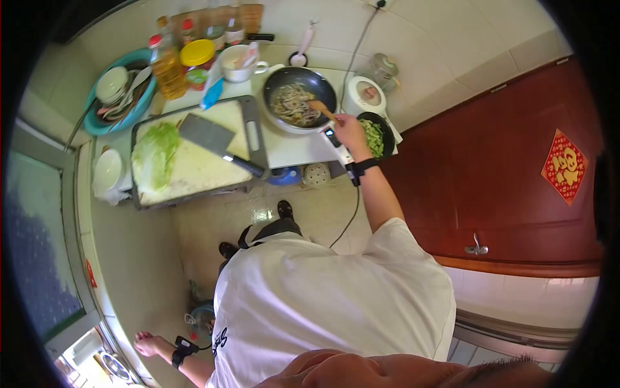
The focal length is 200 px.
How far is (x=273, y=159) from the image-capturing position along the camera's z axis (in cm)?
80.6

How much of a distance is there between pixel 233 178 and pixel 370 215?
0.368 meters

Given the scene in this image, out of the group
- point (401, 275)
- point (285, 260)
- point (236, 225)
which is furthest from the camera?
point (236, 225)

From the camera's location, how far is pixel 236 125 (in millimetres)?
523

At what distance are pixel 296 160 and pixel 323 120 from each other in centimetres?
19.7

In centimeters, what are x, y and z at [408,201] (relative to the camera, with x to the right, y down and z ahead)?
(61.9, 2.6, 109.1)

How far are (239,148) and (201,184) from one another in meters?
0.146

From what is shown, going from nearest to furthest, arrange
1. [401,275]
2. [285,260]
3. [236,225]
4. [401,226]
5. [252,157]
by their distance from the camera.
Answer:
[401,275] < [285,260] < [401,226] < [252,157] < [236,225]

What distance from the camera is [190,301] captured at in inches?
40.03

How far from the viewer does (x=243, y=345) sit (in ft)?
0.698

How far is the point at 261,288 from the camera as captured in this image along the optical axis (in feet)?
0.989

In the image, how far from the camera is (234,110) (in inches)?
20.71

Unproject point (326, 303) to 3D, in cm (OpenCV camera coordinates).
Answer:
(2.7, 14.0, 23.4)

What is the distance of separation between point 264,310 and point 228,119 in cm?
50.3

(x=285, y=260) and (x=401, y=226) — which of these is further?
(x=401, y=226)

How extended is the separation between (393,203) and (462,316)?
0.840 meters

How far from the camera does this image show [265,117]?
640mm

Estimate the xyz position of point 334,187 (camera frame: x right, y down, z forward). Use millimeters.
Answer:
(211, -75, 1493)

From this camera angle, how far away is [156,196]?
42.3 cm

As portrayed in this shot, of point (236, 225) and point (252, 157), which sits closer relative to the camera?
point (252, 157)

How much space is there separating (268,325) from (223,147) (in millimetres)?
459

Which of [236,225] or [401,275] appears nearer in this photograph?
[401,275]

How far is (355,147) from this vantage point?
50.2cm
